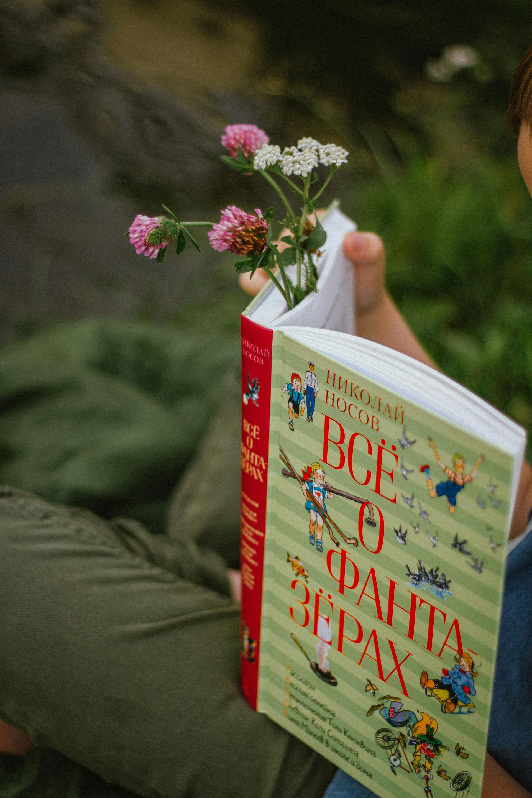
How wide is the bouquet of wildflowers from the gripper's point of view? [centimeters] A rough figure will do. Reply in plain English. It measures about 12cm.
Sanity check: how long is the red book spine really? [centimeters] A rough figure will do. Reply in plain English. Probably 23cm.
Tell me how far into the scene the red book spine sits, measured from the camera. [centimeters] A rough figure will do. Reply in plain English. The depth is 60cm.
